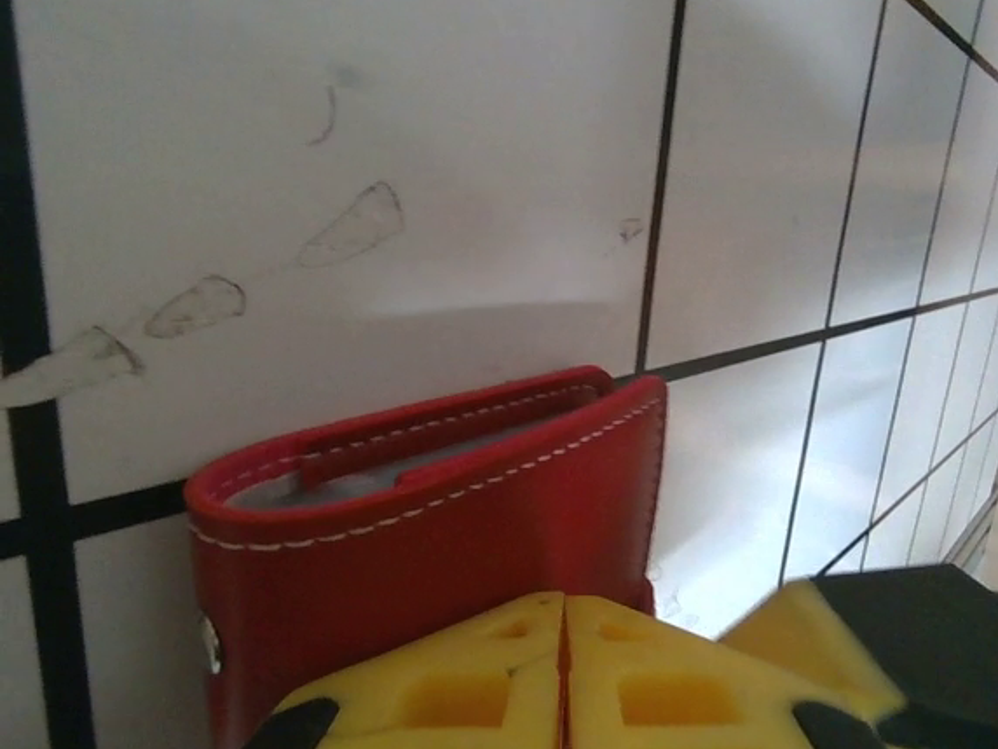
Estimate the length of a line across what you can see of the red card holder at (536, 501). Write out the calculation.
Physical size ≈ 7.1 cm
Edges: (204, 615), (661, 452)
Size in the image = √((661 − 204)² + (615 − 452)²) = 485 px
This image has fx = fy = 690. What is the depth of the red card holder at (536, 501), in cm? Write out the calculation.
Depth = focal length × physical size / size in the image = 690 × 7.1 / 485 = 10.1 cm
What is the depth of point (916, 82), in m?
0.22
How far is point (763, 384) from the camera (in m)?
0.19
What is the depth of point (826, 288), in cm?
20.5
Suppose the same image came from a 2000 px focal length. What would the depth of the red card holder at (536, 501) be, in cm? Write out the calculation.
Depth = focal length × physical size / size in the image = 2000 × 7.1 / 485 = 29.3 cm
